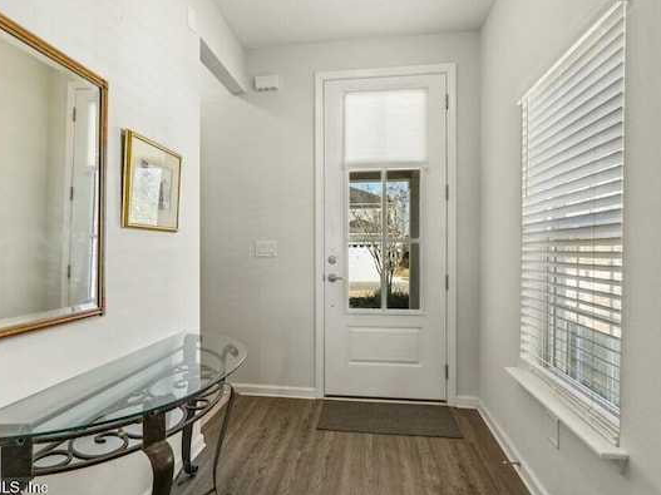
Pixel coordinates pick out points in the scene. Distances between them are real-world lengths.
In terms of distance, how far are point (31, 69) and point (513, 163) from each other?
2201mm

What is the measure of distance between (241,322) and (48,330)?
2.05m

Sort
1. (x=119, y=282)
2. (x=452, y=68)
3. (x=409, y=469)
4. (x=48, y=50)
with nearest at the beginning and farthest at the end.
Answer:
1. (x=48, y=50)
2. (x=119, y=282)
3. (x=409, y=469)
4. (x=452, y=68)

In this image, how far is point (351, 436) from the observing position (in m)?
2.53

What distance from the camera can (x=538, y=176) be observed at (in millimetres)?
2014

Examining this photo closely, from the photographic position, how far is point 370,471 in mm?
2144

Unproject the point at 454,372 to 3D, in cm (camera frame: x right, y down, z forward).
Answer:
(89, 90, 306)

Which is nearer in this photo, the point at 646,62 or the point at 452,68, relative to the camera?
the point at 646,62

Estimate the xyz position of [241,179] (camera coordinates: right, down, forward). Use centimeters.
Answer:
(-70, -53, 321)

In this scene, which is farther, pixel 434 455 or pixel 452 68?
pixel 452 68

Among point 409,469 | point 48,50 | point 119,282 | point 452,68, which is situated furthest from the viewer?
point 452,68

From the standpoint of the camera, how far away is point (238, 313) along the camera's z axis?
323 cm

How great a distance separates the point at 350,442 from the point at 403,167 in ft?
6.17

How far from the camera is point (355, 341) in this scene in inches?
124

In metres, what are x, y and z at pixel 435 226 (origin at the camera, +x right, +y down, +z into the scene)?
(0.76, -0.16, 3.07)

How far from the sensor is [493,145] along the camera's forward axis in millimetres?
2706

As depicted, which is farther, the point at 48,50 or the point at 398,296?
the point at 398,296

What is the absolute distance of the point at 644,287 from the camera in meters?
1.21

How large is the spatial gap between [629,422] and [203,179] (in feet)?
9.56

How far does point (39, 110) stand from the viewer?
1166 mm

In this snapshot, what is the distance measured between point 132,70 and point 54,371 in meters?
1.17

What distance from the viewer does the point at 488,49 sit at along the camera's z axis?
283cm

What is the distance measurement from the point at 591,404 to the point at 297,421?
1754 millimetres
